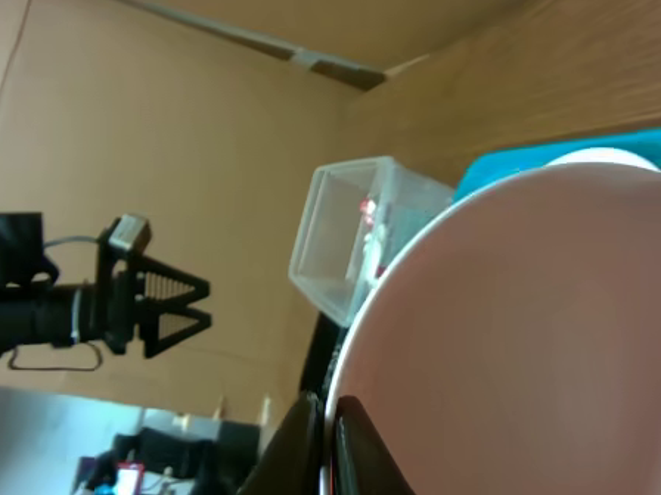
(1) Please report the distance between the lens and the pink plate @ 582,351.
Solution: From where the picture was taken, the pink plate @ 582,351 is about 12.6 centimetres away.
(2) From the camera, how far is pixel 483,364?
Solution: The distance from the camera to pixel 483,364 is 12.3 centimetres.
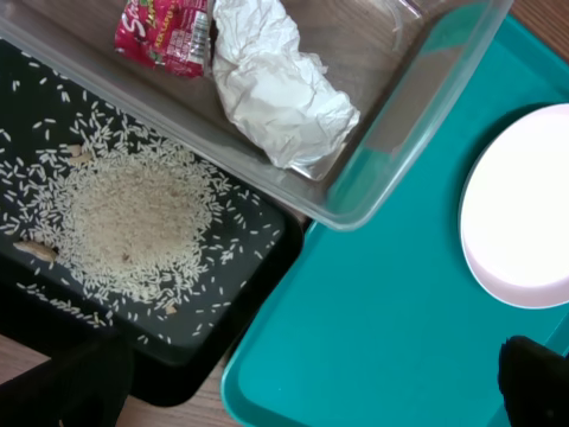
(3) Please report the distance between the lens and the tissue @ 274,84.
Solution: From where the picture was taken, the tissue @ 274,84 is about 25.0 centimetres away.
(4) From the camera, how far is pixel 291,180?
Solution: The distance from the camera to pixel 291,180 is 26.9 centimetres.
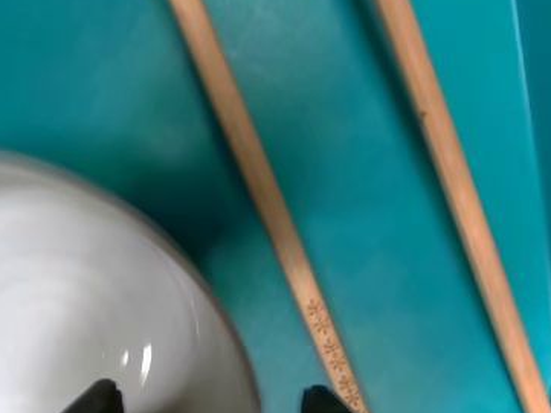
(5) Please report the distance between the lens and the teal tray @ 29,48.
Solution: From where the picture was taken, the teal tray @ 29,48 is about 12.8 centimetres away.
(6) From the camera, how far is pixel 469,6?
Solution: The distance from the camera to pixel 469,6 is 13.7 centimetres.
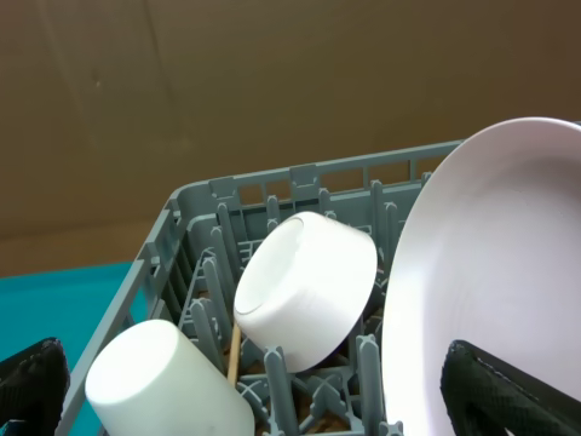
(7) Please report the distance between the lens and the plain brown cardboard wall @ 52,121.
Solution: From where the picture was taken, the plain brown cardboard wall @ 52,121 is about 56.4 centimetres away.
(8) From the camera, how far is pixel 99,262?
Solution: The distance from the camera to pixel 99,262 is 53.1 centimetres.
